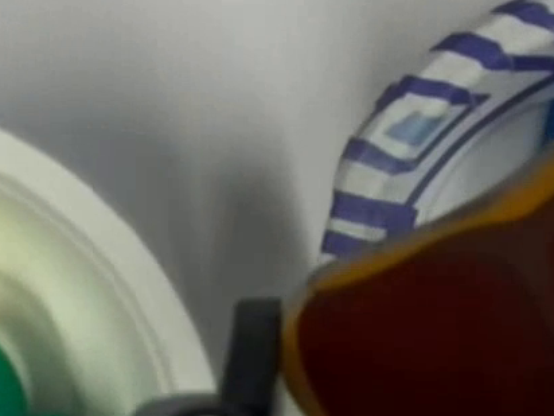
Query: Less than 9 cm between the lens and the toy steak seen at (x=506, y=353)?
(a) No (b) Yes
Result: a
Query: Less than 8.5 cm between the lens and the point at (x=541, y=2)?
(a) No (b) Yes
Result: a
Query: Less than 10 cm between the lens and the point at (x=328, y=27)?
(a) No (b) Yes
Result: a
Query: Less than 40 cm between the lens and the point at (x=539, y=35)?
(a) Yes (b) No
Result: a
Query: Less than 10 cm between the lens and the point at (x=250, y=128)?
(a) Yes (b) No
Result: b
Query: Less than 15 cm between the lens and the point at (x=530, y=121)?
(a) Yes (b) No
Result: b
